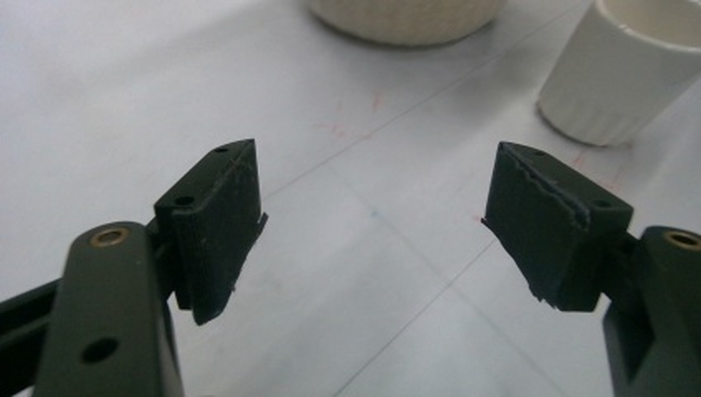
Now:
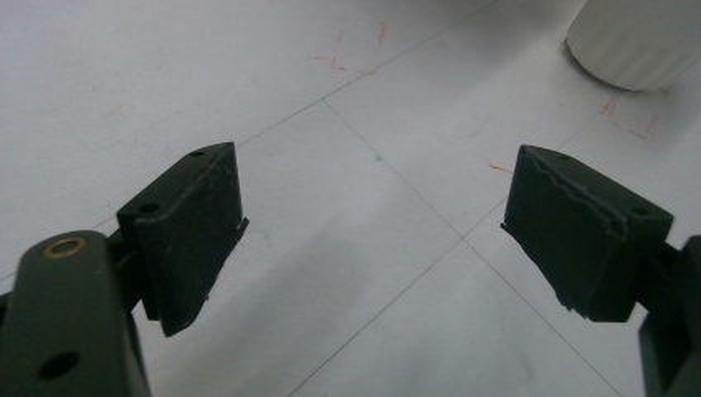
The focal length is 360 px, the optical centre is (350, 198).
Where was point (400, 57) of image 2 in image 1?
[392, 122]
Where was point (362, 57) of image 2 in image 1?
[359, 123]
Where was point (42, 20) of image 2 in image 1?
[88, 102]
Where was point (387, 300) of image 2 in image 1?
[384, 341]
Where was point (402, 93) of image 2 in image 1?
[394, 154]
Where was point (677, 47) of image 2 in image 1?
[627, 111]
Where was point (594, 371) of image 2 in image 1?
out of view
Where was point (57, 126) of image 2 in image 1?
[99, 193]
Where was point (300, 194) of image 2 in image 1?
[306, 248]
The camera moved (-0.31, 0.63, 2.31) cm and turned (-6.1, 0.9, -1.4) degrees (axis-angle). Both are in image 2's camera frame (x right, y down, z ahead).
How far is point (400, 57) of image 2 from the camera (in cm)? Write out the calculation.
Same point in image 1: (392, 122)
Lens distortion: small
Corrected for the turn = (392, 122) rotated by (6.1, -0.9, 1.4) degrees = (390, 82)
Disparity in y = 82 - 57 = 25 px
Pixels from centre = 82 - 198 = -116 px
Depth = (focal length * move down - pixels from centre * move ahead) / disparity = (360 * 0.63 - (-116) * 2.31) / 25 = (226.8 - (-267.96)) / 25 = 494.76 / 25 = 19.8 cm
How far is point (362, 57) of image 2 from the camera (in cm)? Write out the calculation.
Same point in image 1: (359, 123)
Lens distortion: small
Corrected for the turn = (359, 123) rotated by (6.1, -0.9, 1.4) degrees = (356, 82)
Disparity in y = 82 - 57 = 25 px
Pixels from centre = 82 - 198 = -116 px
Depth = (focal length * move down - pixels from centre * move ahead) / disparity = (360 * 0.63 - (-116) * 2.31) / 25 = (226.8 - (-267.96)) / 25 = 494.76 / 25 = 19.8 cm
